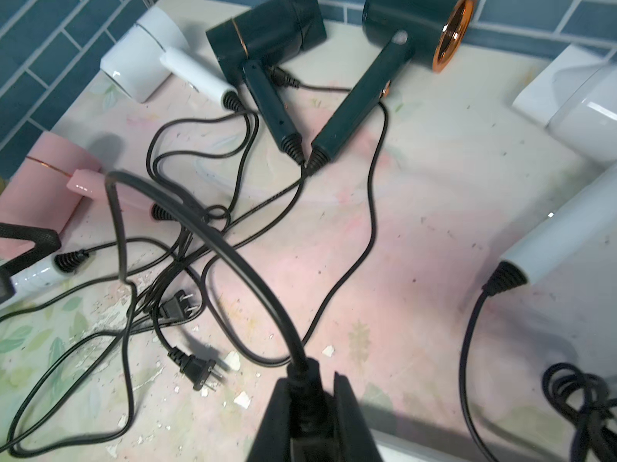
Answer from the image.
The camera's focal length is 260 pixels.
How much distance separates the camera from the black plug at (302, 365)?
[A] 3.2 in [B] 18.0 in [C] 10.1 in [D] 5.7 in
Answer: [A]
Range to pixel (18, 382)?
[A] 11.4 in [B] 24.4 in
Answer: [A]
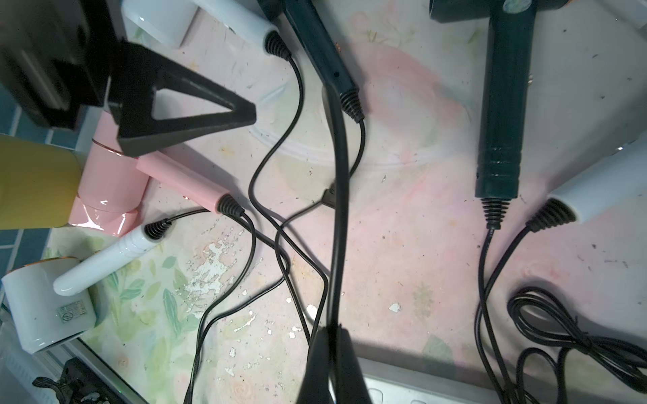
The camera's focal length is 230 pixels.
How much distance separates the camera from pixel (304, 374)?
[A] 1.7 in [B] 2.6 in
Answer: [B]
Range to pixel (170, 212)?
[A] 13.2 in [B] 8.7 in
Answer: [A]
